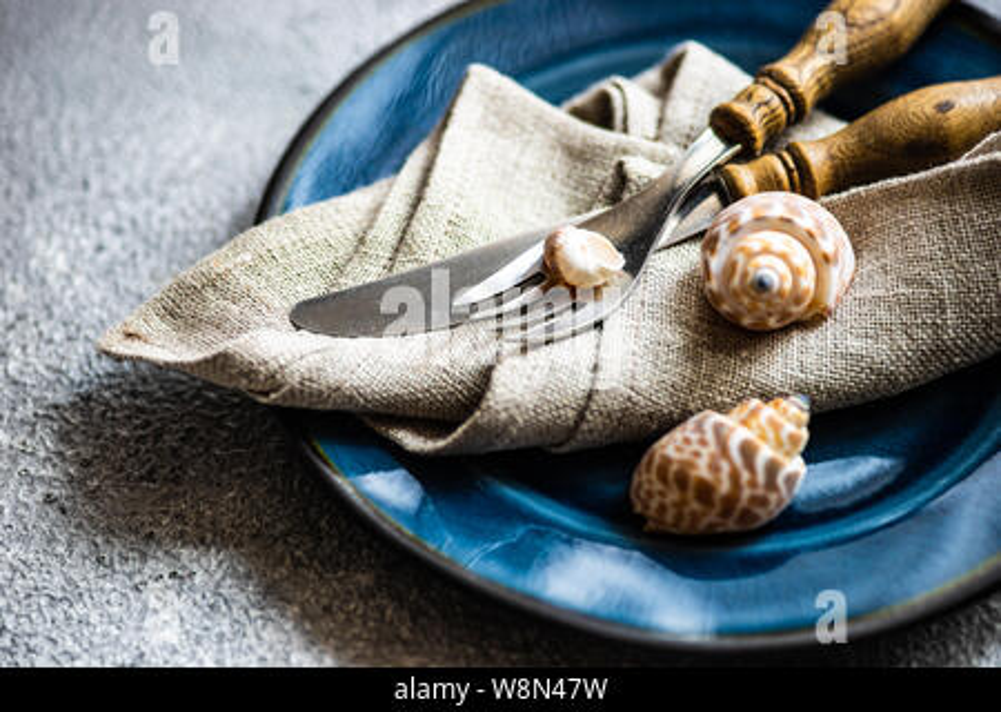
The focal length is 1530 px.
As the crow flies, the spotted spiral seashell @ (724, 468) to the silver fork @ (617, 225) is 9 cm.
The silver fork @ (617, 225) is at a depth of 45 cm.
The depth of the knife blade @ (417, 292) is 44 cm.
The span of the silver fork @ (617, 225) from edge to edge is 3 cm.
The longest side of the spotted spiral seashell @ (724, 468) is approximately 5 cm.
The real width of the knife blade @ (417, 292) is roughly 2 cm.
